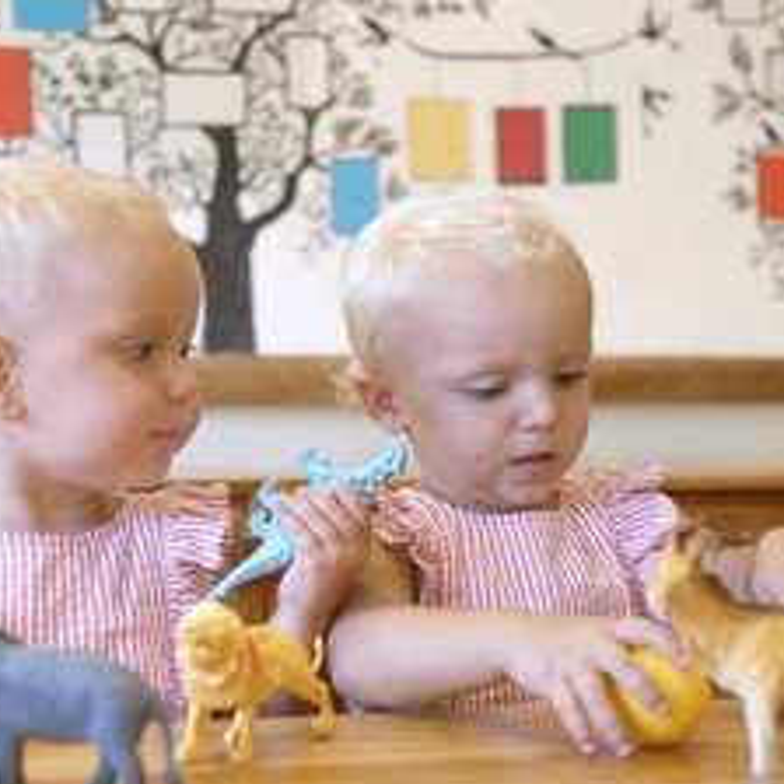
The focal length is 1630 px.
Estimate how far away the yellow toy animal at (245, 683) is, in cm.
79.6
